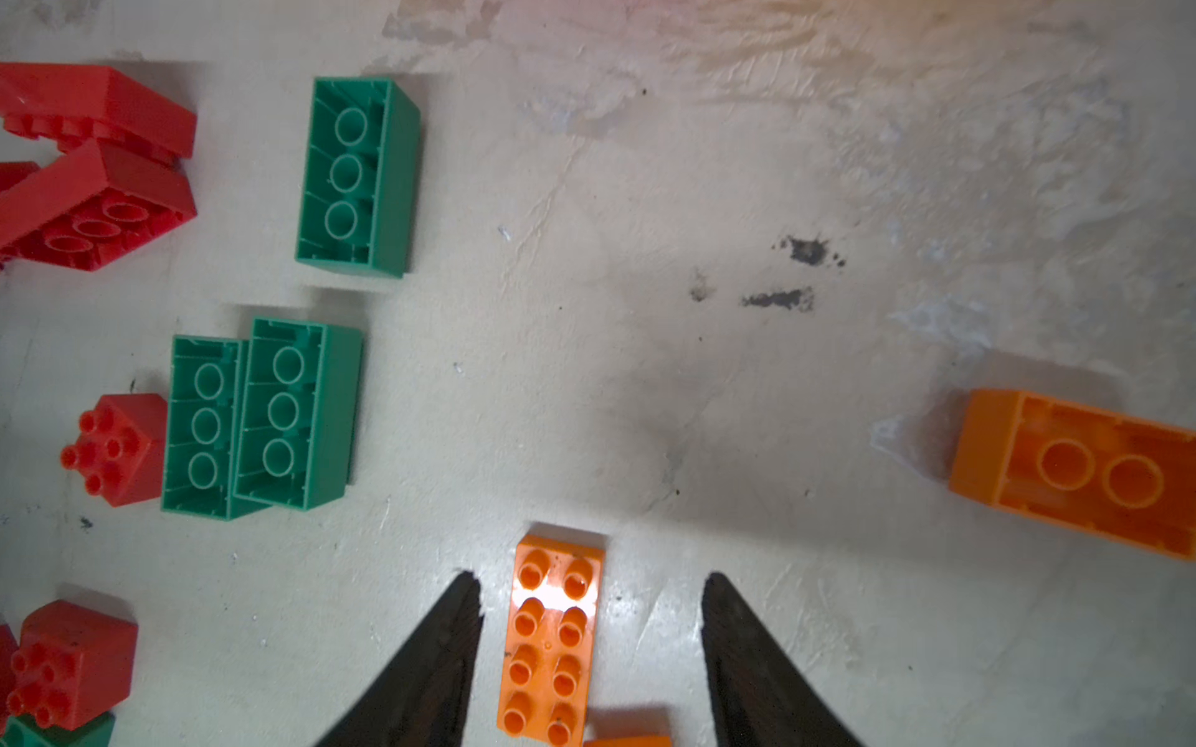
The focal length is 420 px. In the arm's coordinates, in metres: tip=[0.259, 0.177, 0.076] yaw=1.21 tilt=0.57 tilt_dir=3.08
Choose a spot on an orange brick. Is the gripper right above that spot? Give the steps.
Orange brick: at (558, 569)
Going straight down, the gripper lands at: (617, 526)
Gap right in the image ≈ -0.021 m
Gap up in the image ≈ -0.013 m
Image right, in the arm's axes = (cos(yaw), sin(yaw)) = (cos(1.21), sin(1.21)) = (0.353, 0.936)
Image up, in the arm's axes = (-sin(yaw), cos(yaw)) = (-0.936, 0.353)
Move = gap right * image right + gap up * image up = -0.021 * (0.353, 0.936) + (-0.013) * (-0.936, 0.353) = (0.005, -0.024) m
New position = tip + move = (0.259, 0.177) + (0.005, -0.024) = (0.264, 0.153) m
Distance to move = sqrt(0.005^2 + (-0.024)^2) = 0.025 m
Lined up (within 0.02 m)? 0.025 >= 0.02, so no
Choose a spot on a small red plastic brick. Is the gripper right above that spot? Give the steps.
Small red plastic brick: at (118, 452)
Going straight down, the gripper lands at: (617, 526)
Gap right in the image ≈ -0.199 m
Gap up in the image ≈ 0.024 m
Image right, in the arm's axes = (cos(yaw), sin(yaw)) = (cos(1.21), sin(1.21)) = (0.353, 0.936)
Image up, in the arm's axes = (-sin(yaw), cos(yaw)) = (-0.936, 0.353)
Move = gap right * image right + gap up * image up = -0.199 * (0.353, 0.936) + 0.024 * (-0.936, 0.353) = (-0.093, -0.178) m
New position = tip + move = (0.259, 0.177) + (-0.093, -0.178) = (0.166, -0.001) m
Distance to move = sqrt((-0.093)^2 + (-0.178)^2) = 0.201 m
Lined up (within 0.02 m)? 0.201 >= 0.02, so no
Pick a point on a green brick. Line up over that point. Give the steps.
Green brick: at (363, 172)
Going straight down, the gripper lands at: (617, 526)
Gap right in the image ≈ -0.088 m
Gap up in the image ≈ 0.120 m
Image right, in the arm's axes = (cos(yaw), sin(yaw)) = (cos(1.21), sin(1.21)) = (0.353, 0.936)
Image up, in the arm's axes = (-sin(yaw), cos(yaw)) = (-0.936, 0.353)
Move = gap right * image right + gap up * image up = -0.088 * (0.353, 0.936) + 0.120 * (-0.936, 0.353) = (-0.143, -0.040) m
New position = tip + move = (0.259, 0.177) + (-0.143, -0.040) = (0.116, 0.137) m
Distance to move = sqrt((-0.143)^2 + (-0.040)^2) = 0.148 m
Lined up to begin with (within 0.02 m)? 0.148 >= 0.02, so no
